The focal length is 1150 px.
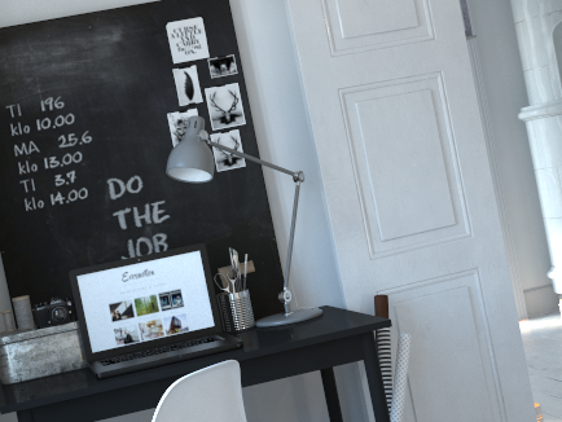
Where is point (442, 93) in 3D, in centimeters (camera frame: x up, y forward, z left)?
(42, 419, -57)

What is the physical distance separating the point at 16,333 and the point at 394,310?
4.39 ft

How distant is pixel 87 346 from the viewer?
3.56m

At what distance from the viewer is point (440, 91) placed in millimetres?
4190

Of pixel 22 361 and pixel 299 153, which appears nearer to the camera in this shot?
pixel 22 361

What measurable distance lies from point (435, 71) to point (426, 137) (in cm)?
24

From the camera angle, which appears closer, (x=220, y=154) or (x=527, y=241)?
(x=220, y=154)

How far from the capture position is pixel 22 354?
353 centimetres

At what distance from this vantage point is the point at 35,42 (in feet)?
12.7

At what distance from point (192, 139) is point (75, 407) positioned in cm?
90

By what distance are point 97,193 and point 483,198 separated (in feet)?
4.58

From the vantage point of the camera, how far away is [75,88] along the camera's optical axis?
390cm

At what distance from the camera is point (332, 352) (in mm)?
3412

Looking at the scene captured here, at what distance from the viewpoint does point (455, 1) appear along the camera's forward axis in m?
4.23

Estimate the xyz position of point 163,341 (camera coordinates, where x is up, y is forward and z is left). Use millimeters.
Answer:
(-414, 3625, 373)

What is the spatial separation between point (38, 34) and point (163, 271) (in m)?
0.94

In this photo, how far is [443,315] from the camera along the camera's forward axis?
13.6ft

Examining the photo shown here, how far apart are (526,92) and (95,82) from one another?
4.25 m

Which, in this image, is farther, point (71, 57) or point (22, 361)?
point (71, 57)

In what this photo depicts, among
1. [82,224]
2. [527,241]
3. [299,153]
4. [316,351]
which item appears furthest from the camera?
[527,241]

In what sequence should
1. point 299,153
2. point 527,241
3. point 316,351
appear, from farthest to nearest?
1. point 527,241
2. point 299,153
3. point 316,351

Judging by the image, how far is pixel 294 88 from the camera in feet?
13.6

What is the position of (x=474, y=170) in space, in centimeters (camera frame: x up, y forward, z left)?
(15, 422, -69)
